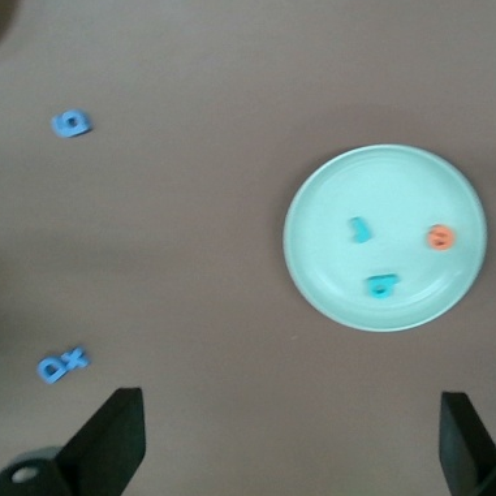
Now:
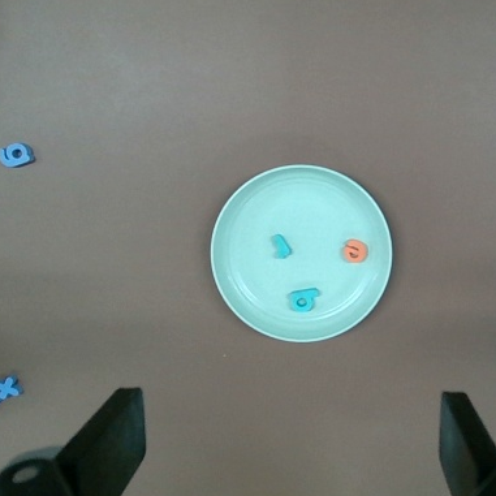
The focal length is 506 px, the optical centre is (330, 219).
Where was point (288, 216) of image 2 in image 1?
[369, 198]
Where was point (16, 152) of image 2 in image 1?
[71, 121]
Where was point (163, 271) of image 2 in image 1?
[231, 251]
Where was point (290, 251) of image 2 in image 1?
[370, 236]
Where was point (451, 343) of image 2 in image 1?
out of view
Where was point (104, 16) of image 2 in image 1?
out of view
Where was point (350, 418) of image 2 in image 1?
[422, 403]
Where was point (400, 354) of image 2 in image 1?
[480, 344]
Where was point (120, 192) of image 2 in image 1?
[185, 166]
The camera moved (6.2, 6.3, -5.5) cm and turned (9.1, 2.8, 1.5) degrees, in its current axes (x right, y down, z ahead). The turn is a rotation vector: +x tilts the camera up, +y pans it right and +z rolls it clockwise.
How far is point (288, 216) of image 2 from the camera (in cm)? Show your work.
Match in image 1: (369, 198)
Lens distortion: small
Without the rotation = (369, 198) rotated by (-9.1, -2.8, -1.5) degrees = (345, 278)
Parallax in y = 278 - 216 = 62 px
Pixels from centre = 278 - 219 = 59 px
Depth = (focal length · move down - pixels from centre · move ahead) / parallax = (506 · 6.3 - 59 · (-5.5)) / 62 = (3187.8 - (-324.5)) / 62 = 3512.3 / 62 = 56.7 cm
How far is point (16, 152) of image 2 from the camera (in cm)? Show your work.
Match in image 1: (71, 121)
Lens distortion: small
Without the rotation = (71, 121) rotated by (-9.1, -2.8, -1.5) degrees = (42, 208)
Parallax in y = 208 - 152 = 56 px
Pixels from centre = 208 - 219 = -11 px
Depth = (focal length · move down - pixels from centre · move ahead) / parallax = (506 · 6.3 - (-11) · (-5.5)) / 56 = (3187.8 - 60.5) / 56 = 3127.3 / 56 = 55.8 cm
